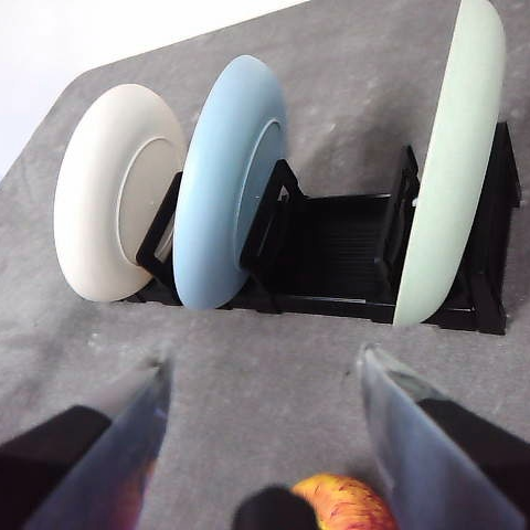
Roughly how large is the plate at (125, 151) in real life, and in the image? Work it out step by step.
Physical size: about 19.4 cm
Edge pixels: (85, 297), (143, 87)
Apparent size = sqrt((143 - 85)^2 + (297 - 87)^2) = 218 px
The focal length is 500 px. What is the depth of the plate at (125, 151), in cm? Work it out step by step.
Distance from the camera = focal length * physical size / apparent size = 500 * 19.4 / 218 = 44.5 cm
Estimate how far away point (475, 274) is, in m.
0.285
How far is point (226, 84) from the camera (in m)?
0.315
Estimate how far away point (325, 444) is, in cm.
35.4
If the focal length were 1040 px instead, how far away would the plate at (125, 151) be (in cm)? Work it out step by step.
Distance from the camera = focal length * physical size / apparent size = 1040 * 19.4 / 218 = 92.6 cm
